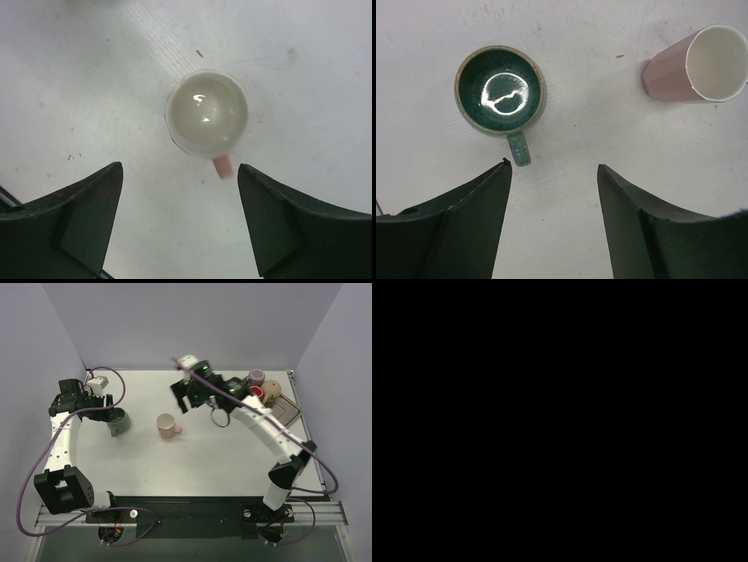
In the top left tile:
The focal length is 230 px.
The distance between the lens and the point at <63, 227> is 2.9 inches.
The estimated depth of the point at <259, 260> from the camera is 4.3 inches.
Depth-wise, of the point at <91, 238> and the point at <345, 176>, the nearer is the point at <91, 238>.
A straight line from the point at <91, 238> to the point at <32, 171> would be 11.9 inches long.
